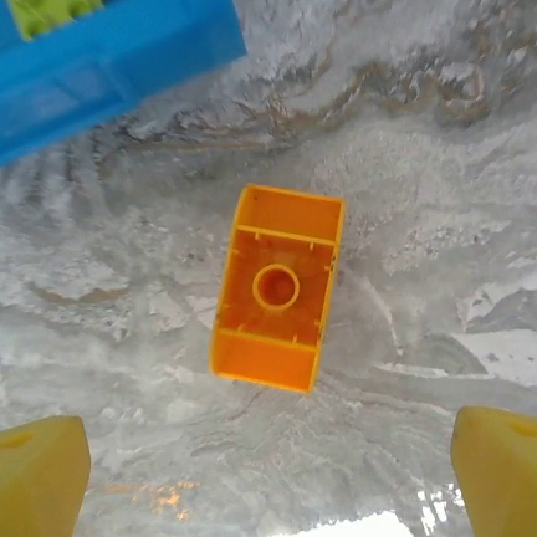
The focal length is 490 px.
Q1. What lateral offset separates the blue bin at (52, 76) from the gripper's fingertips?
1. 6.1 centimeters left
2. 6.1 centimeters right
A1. 1

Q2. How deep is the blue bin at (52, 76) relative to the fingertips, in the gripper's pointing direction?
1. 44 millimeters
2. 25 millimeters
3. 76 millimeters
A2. 3

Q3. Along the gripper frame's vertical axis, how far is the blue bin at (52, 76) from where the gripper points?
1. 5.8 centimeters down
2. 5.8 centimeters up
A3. 2

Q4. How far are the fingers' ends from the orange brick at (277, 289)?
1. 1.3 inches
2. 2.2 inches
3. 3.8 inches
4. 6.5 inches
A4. 2

